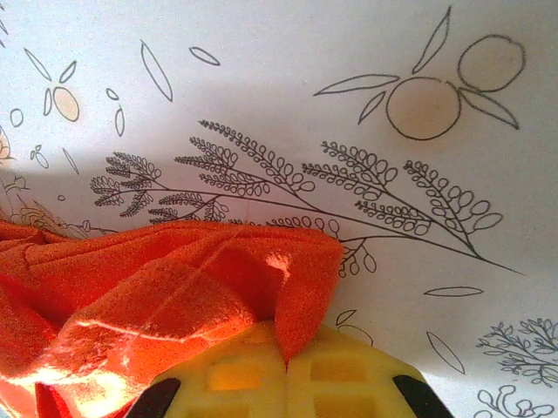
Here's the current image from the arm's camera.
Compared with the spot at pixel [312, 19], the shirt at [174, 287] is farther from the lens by 0.025 m.
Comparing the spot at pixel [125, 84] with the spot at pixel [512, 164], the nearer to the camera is the spot at pixel [512, 164].
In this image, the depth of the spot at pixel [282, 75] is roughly 0.063 m.
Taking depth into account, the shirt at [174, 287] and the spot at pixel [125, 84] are 0.049 m apart.
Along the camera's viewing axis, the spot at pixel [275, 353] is 0.072 m out.
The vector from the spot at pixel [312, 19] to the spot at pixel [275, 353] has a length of 0.065 m.
